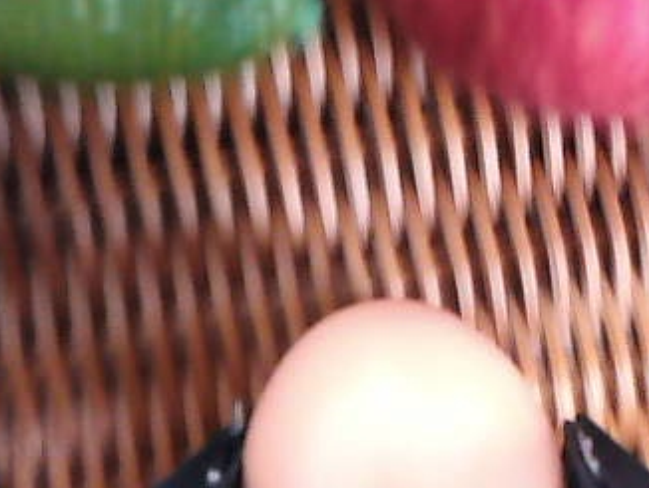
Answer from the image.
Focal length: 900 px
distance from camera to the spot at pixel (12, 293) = 141 mm
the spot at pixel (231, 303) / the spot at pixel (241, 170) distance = 21 mm
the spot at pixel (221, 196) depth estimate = 141 mm
